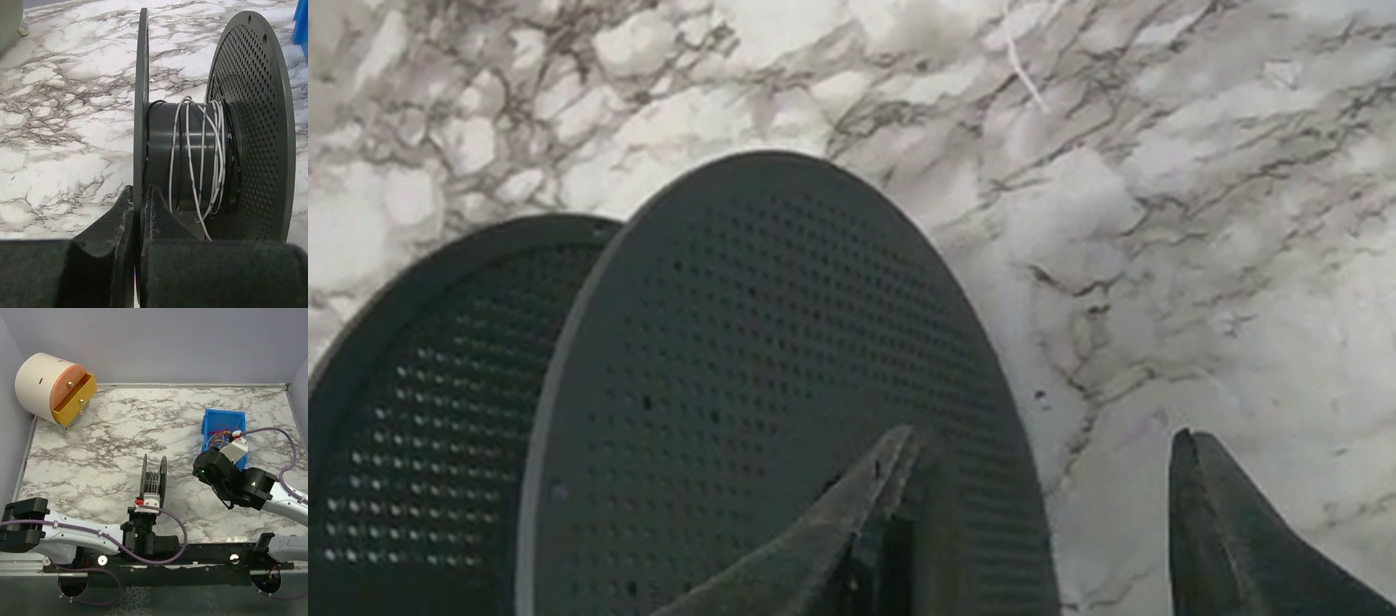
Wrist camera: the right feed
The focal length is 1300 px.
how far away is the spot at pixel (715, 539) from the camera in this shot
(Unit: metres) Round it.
Its depth is about 0.24 m.
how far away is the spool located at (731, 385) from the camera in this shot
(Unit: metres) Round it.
Its depth is about 0.26 m.
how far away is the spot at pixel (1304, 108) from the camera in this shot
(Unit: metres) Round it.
Its depth is about 0.33 m.
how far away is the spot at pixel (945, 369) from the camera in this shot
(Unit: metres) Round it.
Its depth is about 0.30 m.
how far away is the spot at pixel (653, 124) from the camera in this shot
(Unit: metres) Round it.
Its depth is about 0.48 m.
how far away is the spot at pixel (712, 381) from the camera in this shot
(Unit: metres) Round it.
Its depth is about 0.26 m.
